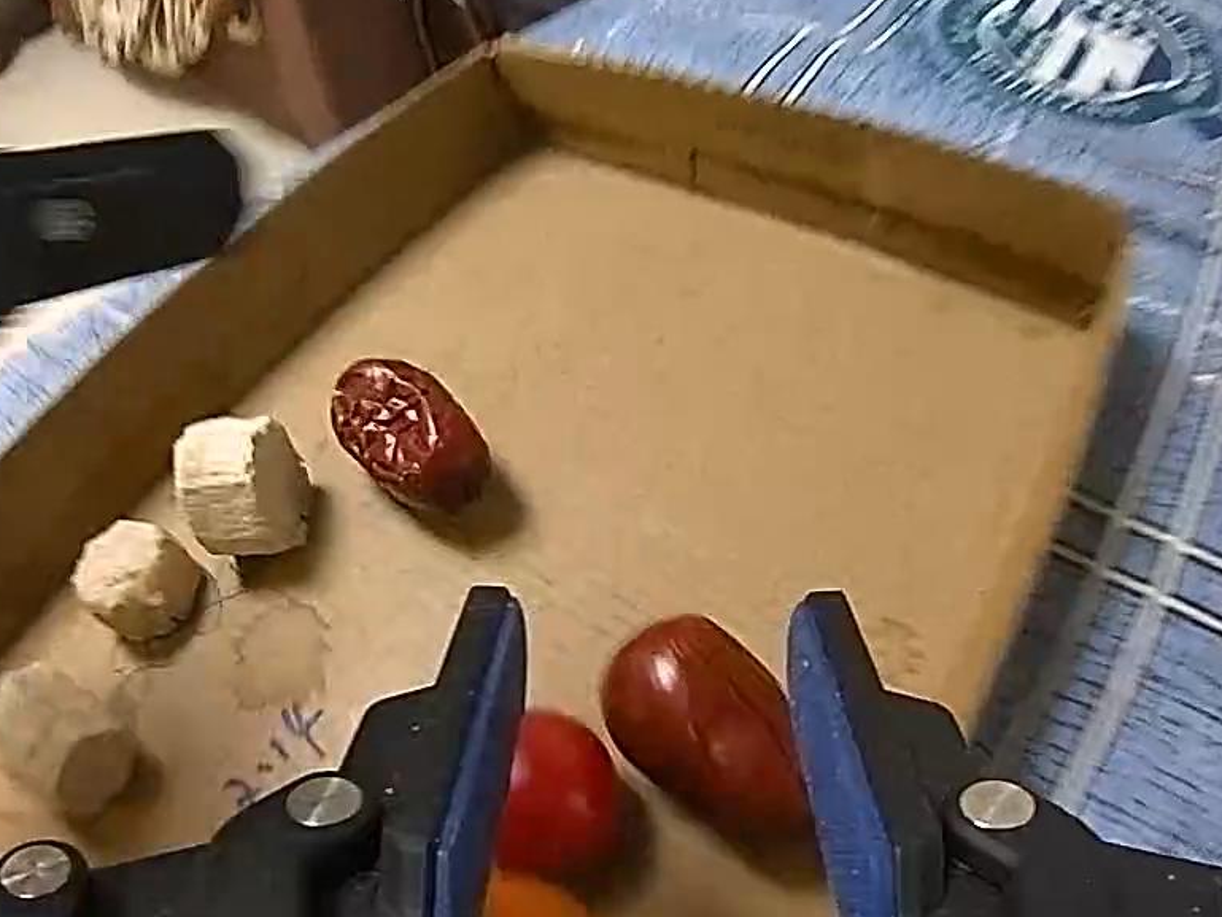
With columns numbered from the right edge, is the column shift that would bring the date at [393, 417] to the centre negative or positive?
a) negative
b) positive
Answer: a) negative
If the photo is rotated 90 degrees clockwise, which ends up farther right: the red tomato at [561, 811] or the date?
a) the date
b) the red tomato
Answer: a) the date
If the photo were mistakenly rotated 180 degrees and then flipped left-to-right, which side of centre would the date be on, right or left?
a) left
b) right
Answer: a) left
